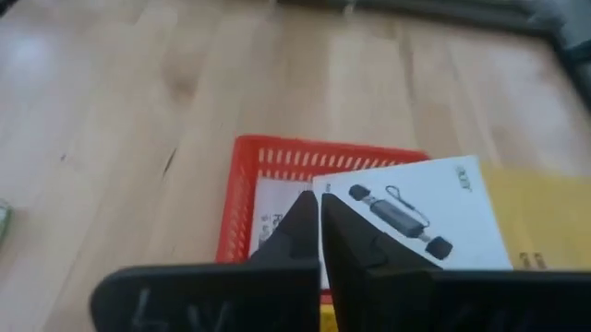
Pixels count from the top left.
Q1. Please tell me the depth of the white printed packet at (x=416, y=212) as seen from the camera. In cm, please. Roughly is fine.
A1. 21 centimeters

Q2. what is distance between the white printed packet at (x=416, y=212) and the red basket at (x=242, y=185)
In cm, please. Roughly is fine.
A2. 12 centimeters

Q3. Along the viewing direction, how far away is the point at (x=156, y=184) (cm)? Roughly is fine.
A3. 26 centimeters

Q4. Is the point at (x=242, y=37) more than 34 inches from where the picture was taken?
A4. no

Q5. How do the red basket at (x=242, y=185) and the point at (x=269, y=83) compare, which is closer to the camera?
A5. the red basket at (x=242, y=185)

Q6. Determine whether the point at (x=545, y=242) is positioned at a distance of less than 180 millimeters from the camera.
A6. no

